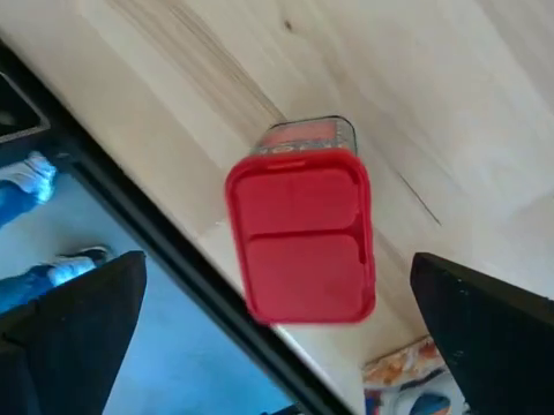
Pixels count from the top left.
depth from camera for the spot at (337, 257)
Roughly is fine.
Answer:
13 cm.
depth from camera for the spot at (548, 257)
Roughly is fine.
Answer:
20 cm.
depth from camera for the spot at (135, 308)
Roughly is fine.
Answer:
10 cm.
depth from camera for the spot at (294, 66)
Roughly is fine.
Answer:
18 cm.
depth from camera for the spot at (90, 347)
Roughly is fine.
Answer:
7 cm.
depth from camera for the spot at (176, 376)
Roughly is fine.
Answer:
138 cm.
